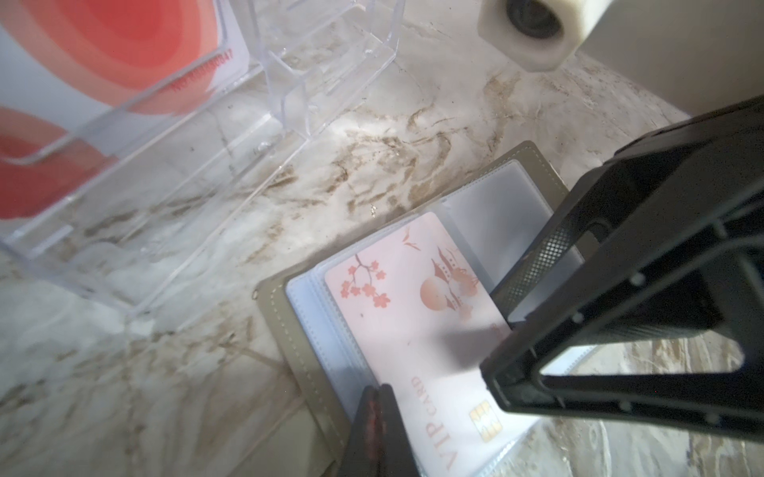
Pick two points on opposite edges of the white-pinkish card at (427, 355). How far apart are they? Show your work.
Physical size ≈ 5.3 cm
Opposite edges: (378, 381), (501, 316)
Size in pixels = √((501 − 378)² + (381 − 316)²) = 139 px
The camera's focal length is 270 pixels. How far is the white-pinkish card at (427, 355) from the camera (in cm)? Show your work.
Distance = focal length × physical size ÷ size in pixels = 270 × 5.3 ÷ 139 = 10.3 cm
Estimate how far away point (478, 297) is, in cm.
10.7
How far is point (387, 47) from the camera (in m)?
0.18
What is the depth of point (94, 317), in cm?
8.6
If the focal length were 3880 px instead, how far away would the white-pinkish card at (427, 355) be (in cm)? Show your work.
Distance = focal length × physical size ÷ size in pixels = 3880 × 5.3 ÷ 139 = 147.9 cm
